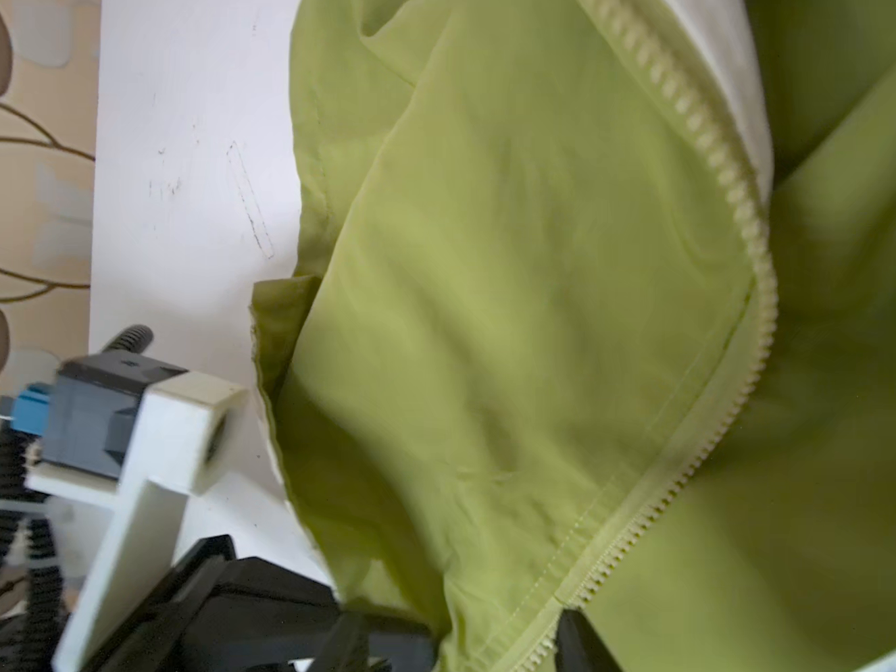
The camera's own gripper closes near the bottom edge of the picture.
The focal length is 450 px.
| gripper translation to the pale zipper teeth | right: 2.9 cm; up: 10.5 cm; forward: 3.6 cm |
